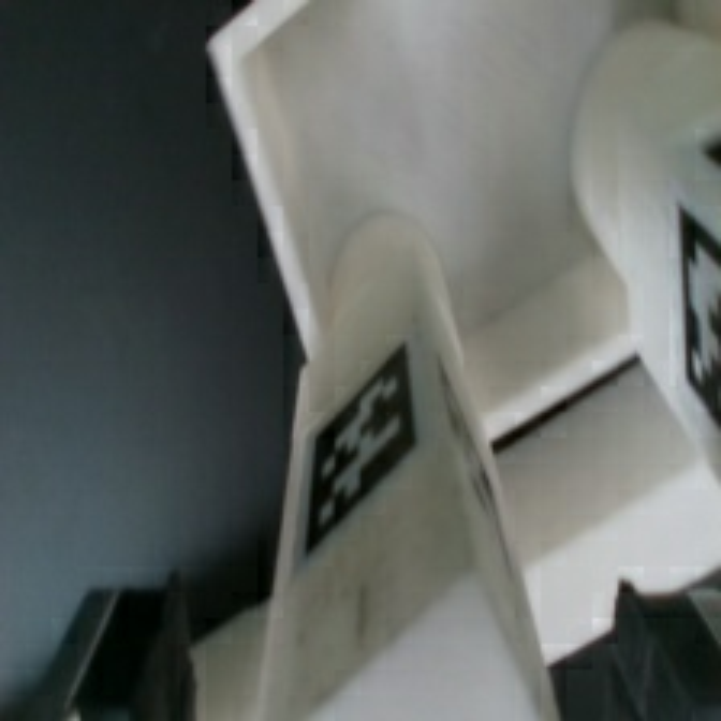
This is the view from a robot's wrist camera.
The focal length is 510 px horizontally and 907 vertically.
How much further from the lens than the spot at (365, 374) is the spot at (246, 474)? Close to 0.060 m.
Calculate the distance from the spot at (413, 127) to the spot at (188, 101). Just about 0.058 m.
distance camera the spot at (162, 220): Roughly 0.137 m from the viewpoint.
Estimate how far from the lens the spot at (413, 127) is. I'd say 0.132 m.
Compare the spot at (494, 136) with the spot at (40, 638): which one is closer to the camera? I'd say the spot at (494, 136).
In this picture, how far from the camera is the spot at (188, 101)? 0.130 m, roughly.
